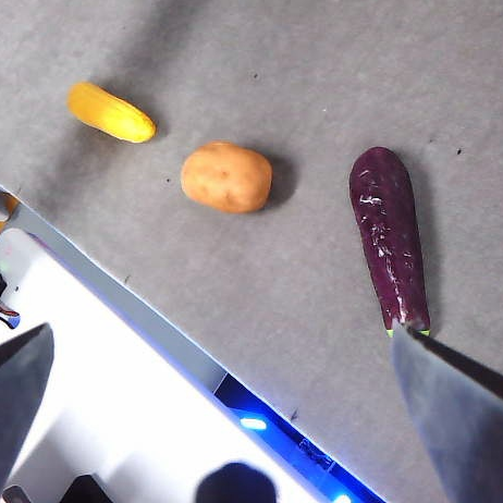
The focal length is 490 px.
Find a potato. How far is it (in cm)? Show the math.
Position in the image: (227, 176)
Edge pixels: (185, 162), (268, 191)
Apparent size = sqrt((268 - 185)**2 + (191 - 162)**2) = 88 px
Actual size ~ 8.3 cm
Depth = focal length * actual size / apparent size = 490 * 8.3 / 88 = 46.2 cm
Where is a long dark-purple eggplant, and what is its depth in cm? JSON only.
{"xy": [381, 193], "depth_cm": 37.2}
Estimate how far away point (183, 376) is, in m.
0.451
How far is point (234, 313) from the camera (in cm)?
44.3
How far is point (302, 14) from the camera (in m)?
0.499
